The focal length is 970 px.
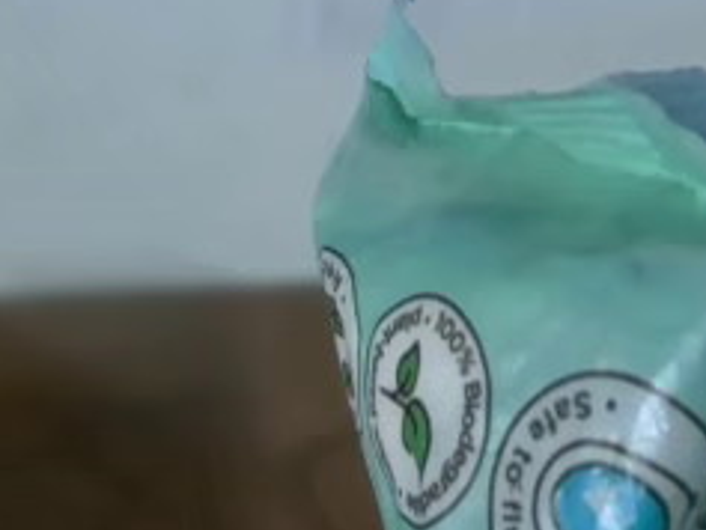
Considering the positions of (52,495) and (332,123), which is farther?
(52,495)

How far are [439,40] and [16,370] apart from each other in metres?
0.517

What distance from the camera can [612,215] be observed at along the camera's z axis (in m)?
0.068

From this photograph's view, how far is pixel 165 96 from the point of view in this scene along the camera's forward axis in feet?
1.291

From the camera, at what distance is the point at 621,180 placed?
0.236ft

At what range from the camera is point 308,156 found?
0.388m

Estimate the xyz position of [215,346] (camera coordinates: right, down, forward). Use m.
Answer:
(-0.071, 0.046, 0.557)

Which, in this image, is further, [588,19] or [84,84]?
[84,84]

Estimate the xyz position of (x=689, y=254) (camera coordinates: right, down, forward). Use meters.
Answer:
(0.022, -0.001, 0.060)

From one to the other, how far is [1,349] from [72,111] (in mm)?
366

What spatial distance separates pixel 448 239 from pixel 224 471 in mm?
430

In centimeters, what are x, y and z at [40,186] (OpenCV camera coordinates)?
(-15.5, -4.0, 53.9)

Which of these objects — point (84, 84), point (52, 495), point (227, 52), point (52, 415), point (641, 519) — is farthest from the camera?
point (52, 415)

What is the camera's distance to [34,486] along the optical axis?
605 mm

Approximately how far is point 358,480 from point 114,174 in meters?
0.187

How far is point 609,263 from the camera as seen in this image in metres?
0.062

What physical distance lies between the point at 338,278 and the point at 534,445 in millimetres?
24

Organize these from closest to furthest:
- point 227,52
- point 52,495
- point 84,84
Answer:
point 227,52 → point 84,84 → point 52,495

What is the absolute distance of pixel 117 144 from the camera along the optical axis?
0.449m

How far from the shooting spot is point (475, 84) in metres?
0.299

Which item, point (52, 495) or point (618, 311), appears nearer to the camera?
point (618, 311)

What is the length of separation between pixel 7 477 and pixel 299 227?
29.8cm

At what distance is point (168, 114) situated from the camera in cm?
40.6
